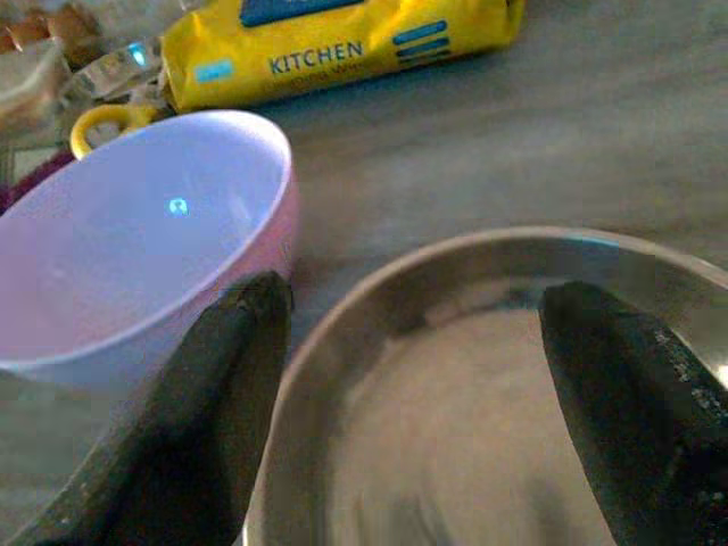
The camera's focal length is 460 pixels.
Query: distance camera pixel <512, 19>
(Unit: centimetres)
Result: 29.1 centimetres.
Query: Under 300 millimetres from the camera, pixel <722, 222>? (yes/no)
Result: Yes.
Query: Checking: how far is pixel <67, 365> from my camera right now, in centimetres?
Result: 13.4 centimetres.
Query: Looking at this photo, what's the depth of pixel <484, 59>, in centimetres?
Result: 28.5 centimetres.
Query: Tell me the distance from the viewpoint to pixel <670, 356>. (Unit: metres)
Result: 0.065 metres.
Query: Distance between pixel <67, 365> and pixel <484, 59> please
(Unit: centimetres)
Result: 27.2 centimetres.
